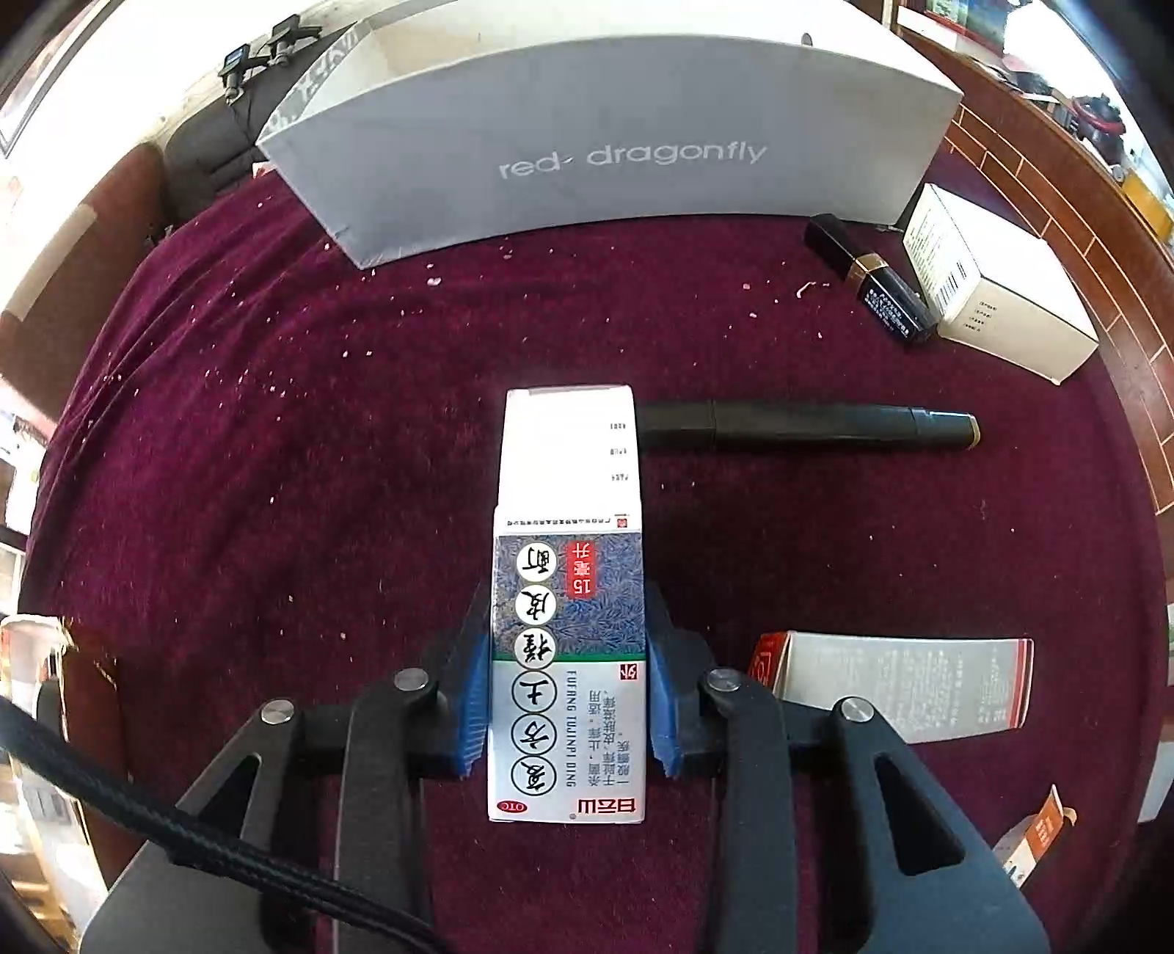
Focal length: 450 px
Where in the image can you see the open grey shoebox? If it isn't there, say "not visible".
column 608, row 147
Where in the image do you see a medicine carton, and how far from the camera (in centimeters)? If it isn't there, say "not visible".
column 569, row 609, 9 cm
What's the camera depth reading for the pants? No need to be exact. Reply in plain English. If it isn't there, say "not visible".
not visible
What depth does the camera see the black pen at? No need to be exact. Reply in plain English. If it isn't there, say "not visible".
Estimated at 12 cm.
